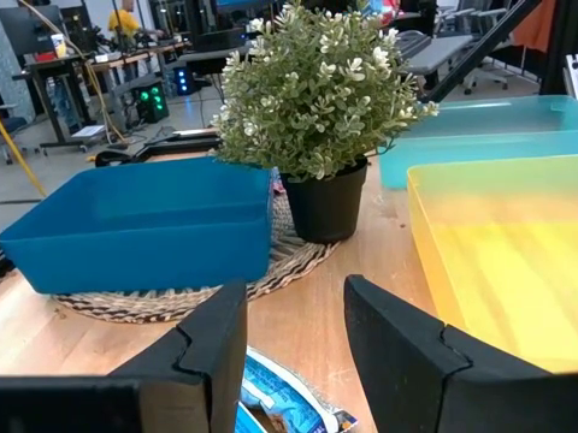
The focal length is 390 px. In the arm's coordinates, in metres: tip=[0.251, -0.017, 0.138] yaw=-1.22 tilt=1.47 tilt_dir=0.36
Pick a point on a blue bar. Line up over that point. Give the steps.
Blue bar: pixel (283, 407)
Spot straight below the gripper: below the picture
Offset right in the picture ≈ -0.010 m
Offset up in the picture ≈ 0.064 m
Picture right, in the arm's axes = (cos(yaw), sin(yaw)) = (cos(-1.22), sin(-1.22)) = (0.344, -0.939)
Picture up, in the arm's axes = (-sin(yaw), cos(yaw)) = (0.939, 0.344)
Move = offset right * picture right + offset up * picture up = -0.010 * (0.344, -0.939) + 0.064 * (0.939, 0.344) = (0.057, 0.031) m
Target = tip + move = (0.251, -0.017) + (0.057, 0.031) = (0.308, 0.014) m
Length of the move = sqrt(0.057^2 + 0.031^2) = 0.065 m
Lined up before moving (within 0.02 m)? 0.065 >= 0.02, so no
